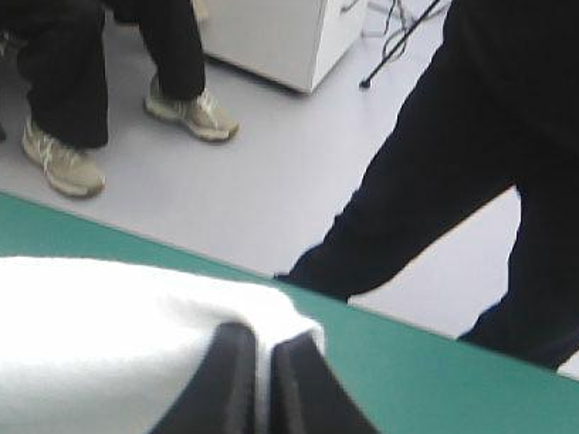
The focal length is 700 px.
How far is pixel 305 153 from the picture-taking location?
1.927 metres

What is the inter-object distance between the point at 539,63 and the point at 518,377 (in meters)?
0.322

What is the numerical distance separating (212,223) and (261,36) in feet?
2.074

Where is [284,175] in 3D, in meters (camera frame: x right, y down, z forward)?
(-0.013, -0.112, 1.859)

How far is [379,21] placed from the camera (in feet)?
7.923

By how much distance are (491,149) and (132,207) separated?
42.12 inches

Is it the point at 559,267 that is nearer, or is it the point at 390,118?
the point at 559,267

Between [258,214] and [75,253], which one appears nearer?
[75,253]

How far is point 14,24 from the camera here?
1.470m

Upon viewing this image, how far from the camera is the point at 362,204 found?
107.1 centimetres

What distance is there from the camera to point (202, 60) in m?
1.857

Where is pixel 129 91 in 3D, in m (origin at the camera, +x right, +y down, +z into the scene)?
(-0.466, -0.367, 2.013)

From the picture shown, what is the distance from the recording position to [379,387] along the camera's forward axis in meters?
0.550

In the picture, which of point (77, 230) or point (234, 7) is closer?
point (77, 230)

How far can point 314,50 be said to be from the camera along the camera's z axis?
1.983 metres

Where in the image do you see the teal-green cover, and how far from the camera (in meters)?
(483,433), 0.537 meters

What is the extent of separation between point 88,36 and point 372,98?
0.966 m

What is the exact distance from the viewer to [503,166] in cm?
85.6
